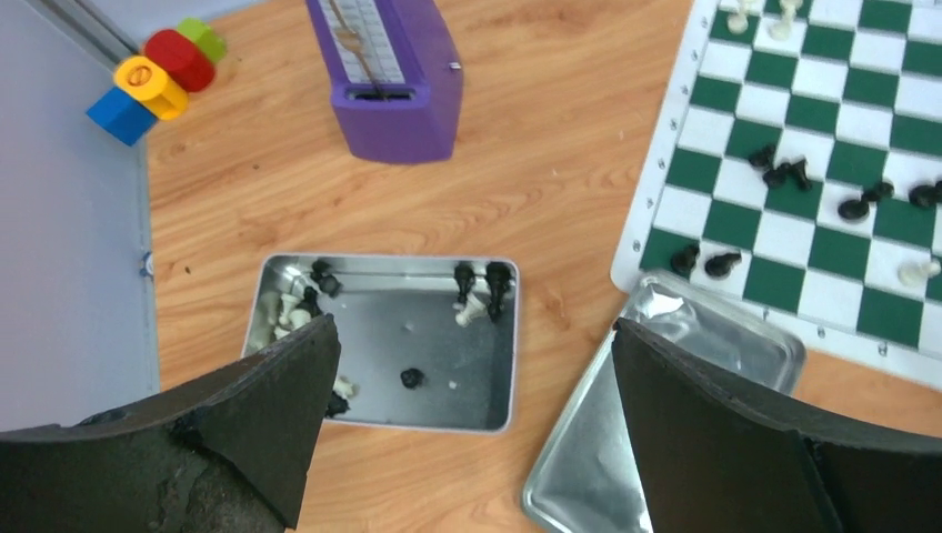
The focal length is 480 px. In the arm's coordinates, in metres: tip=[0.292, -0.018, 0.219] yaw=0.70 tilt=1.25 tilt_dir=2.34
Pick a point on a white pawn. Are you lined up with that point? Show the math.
White pawn: at (913, 272)
Spot straight below the gripper: (530, 394)
Gap right in the picture ≈ 0.268 m
Gap up in the picture ≈ 0.080 m
Picture right, in the arm's axes = (cos(yaw), sin(yaw)) = (cos(0.70), sin(0.70)) = (0.765, 0.644)
Picture up, in the arm's axes = (-sin(yaw), cos(yaw)) = (-0.644, 0.765)
Move = gap right × picture right + gap up × picture up = 0.268 × (0.765, 0.644) + 0.080 × (-0.644, 0.765) = (0.153, 0.234) m
New position = tip + move = (0.292, -0.018) + (0.153, 0.234) = (0.445, 0.216) m
Length of the move = √(0.153² + 0.234²) = 0.280 m
Lined up (within 0.02 m)? 0.280 ≥ 0.02, so no
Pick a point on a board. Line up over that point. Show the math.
Board: at (829, 93)
Spot straight below the gripper: (530, 394)
Gap right in the picture ≈ 0.246 m
Gap up in the picture ≈ 0.233 m
Picture right, in the arm's axes = (cos(yaw), sin(yaw)) = (cos(0.70), sin(0.70)) = (0.765, 0.644)
Picture up, in the arm's axes = (-sin(yaw), cos(yaw)) = (-0.644, 0.765)
Move = gap right × picture right + gap up × picture up = 0.246 × (0.765, 0.644) + 0.233 × (-0.644, 0.765) = (0.038, 0.337) m
New position = tip + move = (0.292, -0.018) + (0.038, 0.337) = (0.330, 0.319) m
Length of the move = √(0.038² + 0.337²) = 0.339 m
Lined up before the move (within 0.02 m)? 0.339 ≥ 0.02, so no
